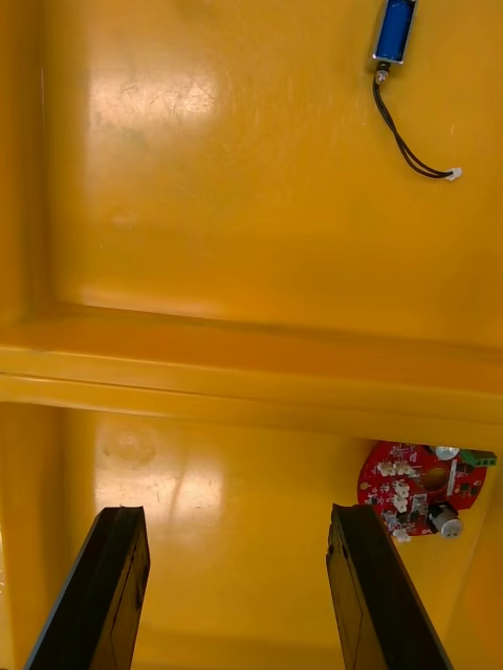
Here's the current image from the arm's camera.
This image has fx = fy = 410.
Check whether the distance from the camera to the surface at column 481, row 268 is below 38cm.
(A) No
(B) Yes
B
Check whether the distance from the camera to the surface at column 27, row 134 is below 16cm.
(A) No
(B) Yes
A
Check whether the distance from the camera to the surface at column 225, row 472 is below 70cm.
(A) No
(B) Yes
B
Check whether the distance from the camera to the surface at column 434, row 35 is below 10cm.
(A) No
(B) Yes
A
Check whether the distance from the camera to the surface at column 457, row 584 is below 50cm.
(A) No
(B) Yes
B
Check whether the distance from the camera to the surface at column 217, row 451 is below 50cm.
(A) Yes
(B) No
A
